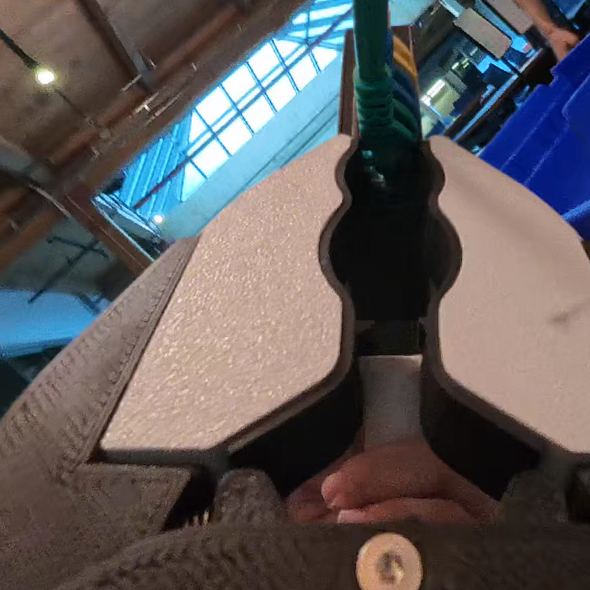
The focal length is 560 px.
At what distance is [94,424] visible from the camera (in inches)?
2.97

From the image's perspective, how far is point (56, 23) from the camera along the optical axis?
4.13 m

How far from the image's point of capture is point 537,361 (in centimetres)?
7.3

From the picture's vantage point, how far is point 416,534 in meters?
0.06

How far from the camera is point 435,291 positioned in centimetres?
11.3

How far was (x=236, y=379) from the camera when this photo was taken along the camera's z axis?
7.7 centimetres
